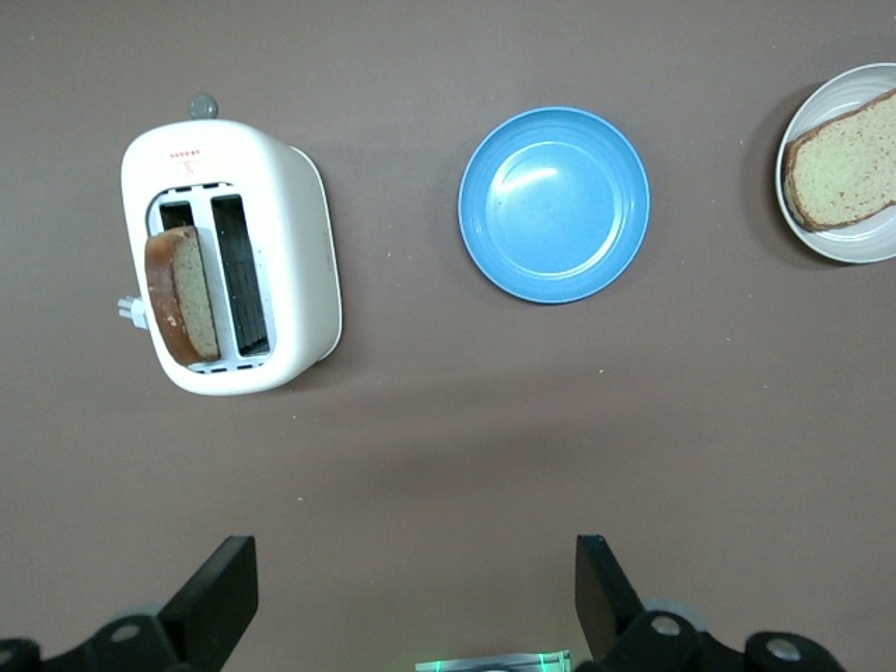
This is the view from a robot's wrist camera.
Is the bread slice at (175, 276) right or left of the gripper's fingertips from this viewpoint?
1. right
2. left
2.
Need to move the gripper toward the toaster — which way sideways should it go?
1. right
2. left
2.
